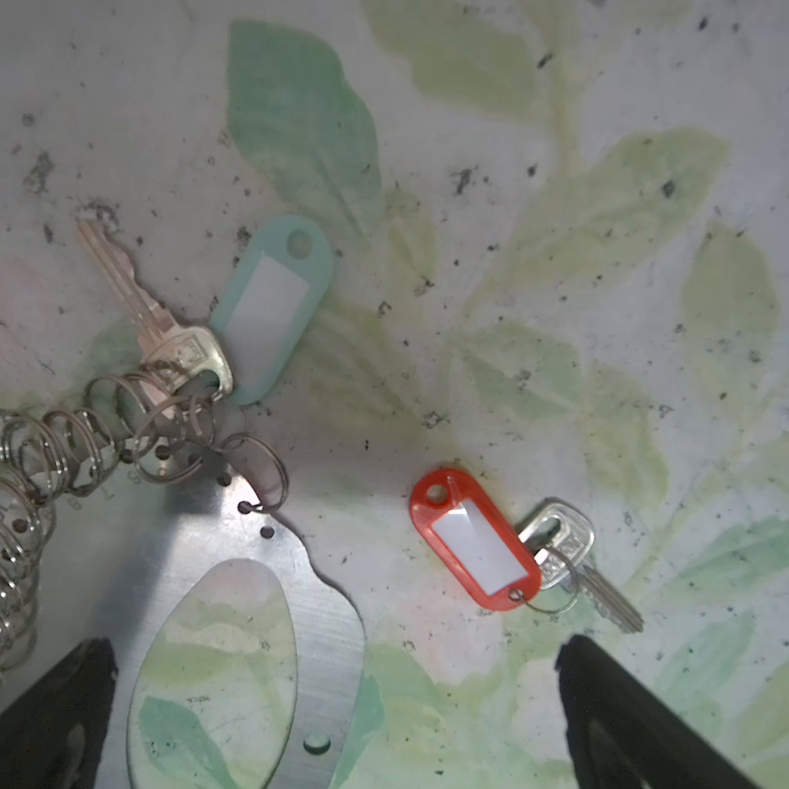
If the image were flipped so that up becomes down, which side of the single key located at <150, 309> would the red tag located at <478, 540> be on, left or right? Right.
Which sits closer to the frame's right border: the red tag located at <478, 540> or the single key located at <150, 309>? The red tag.
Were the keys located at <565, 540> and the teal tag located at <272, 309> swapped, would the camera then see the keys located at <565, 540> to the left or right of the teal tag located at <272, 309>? Left.
